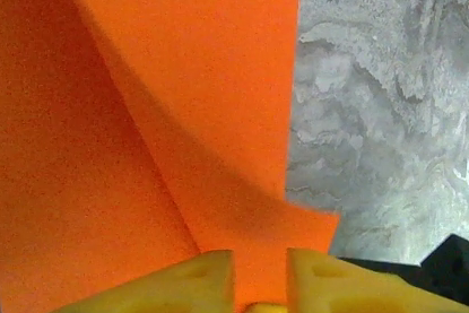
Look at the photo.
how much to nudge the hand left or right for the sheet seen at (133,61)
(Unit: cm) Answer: 3.0 cm to the left
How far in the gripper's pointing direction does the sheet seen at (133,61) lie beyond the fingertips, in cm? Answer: about 3.0 cm
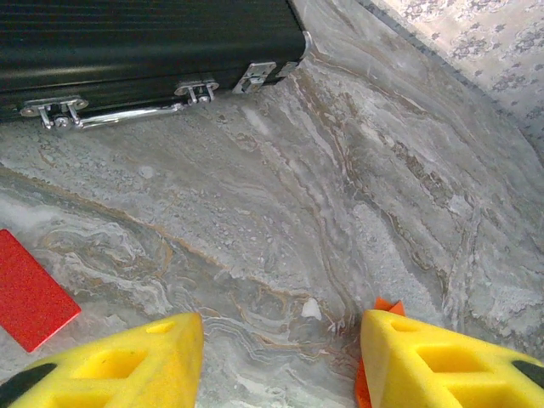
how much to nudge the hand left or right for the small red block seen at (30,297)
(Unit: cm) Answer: 14.0 cm to the left
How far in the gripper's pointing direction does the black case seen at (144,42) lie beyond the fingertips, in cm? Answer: about 14.7 cm
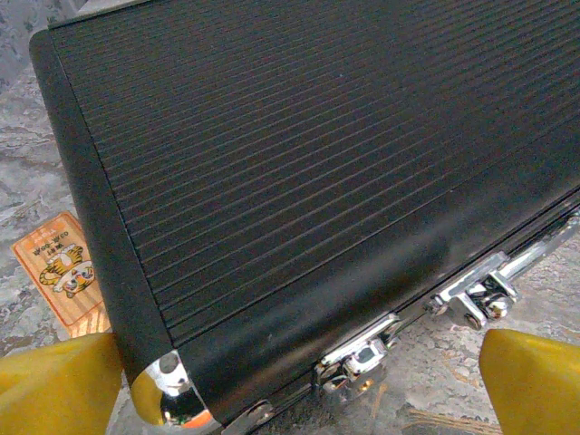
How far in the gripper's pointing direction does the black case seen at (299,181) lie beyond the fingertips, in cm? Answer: about 2.7 cm
